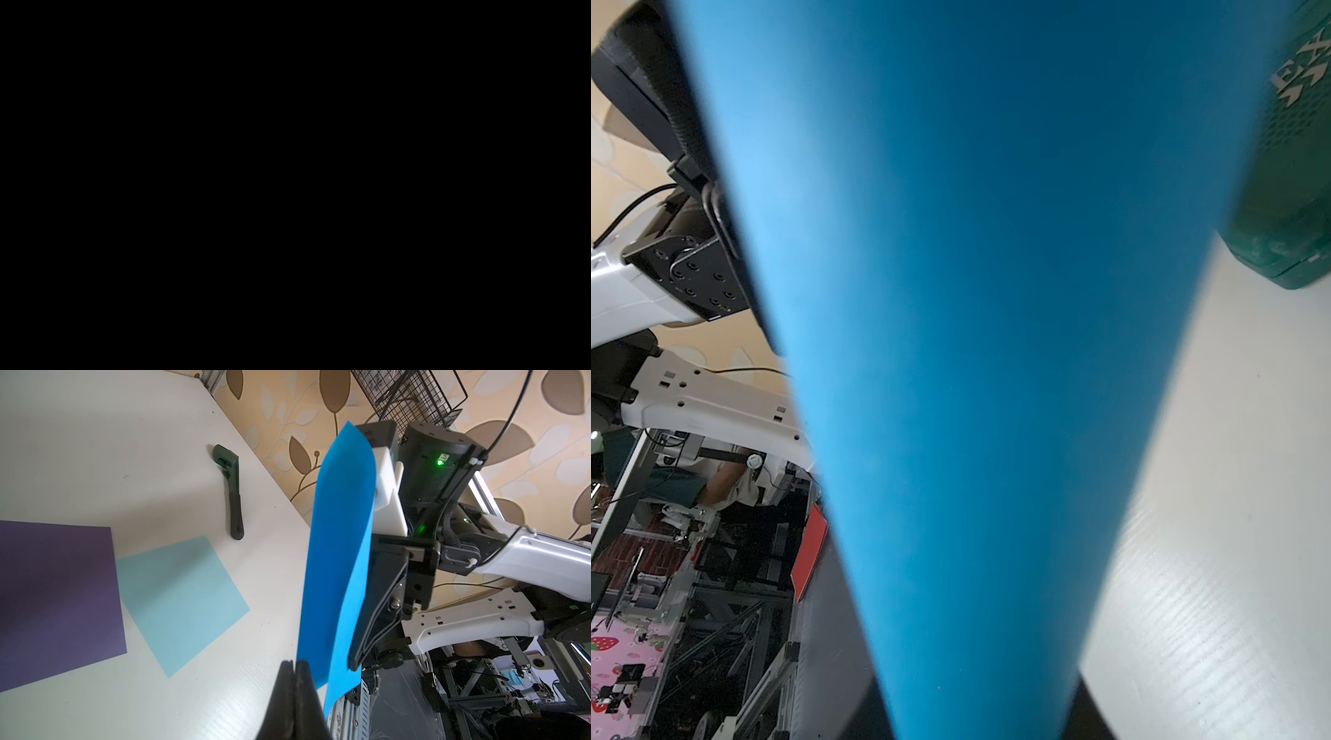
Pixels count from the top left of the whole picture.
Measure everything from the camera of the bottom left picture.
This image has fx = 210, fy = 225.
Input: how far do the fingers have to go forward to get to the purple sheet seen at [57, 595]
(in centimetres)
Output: 10.2
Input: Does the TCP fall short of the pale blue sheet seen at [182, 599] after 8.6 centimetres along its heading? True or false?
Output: True.
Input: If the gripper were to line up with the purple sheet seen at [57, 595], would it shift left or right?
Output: left
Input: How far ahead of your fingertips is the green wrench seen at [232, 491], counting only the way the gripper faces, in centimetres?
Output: 38.9
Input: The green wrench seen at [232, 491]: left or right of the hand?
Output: left
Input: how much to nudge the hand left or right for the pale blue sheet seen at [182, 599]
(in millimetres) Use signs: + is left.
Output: 154
